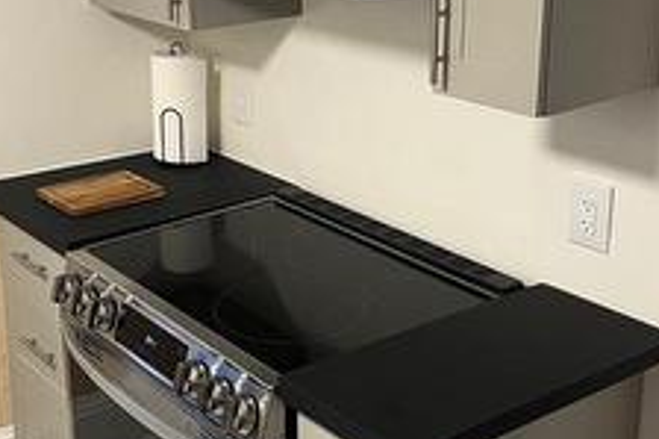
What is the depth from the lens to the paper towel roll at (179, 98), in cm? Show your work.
Edges: (177, 45), (181, 166)
True size across the view ≈ 31.8 cm
Size in pixels = √((181 − 177)² + (166 − 45)²) = 121 px
Focal length ≈ 1100 px
Depth = focal length × true size ÷ size in pixels = 1100 × 31.8 ÷ 121 = 289.1 cm
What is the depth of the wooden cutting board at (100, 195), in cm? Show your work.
Edges: (48, 205), (156, 182)
True size across the view ≈ 27.4 cm
Size in pixels = √((156 − 48)² + (205 − 182)²) = 110 px
Depth = focal length × true size ÷ size in pixels = 1100 × 27.4 ÷ 110 = 274.0 cm
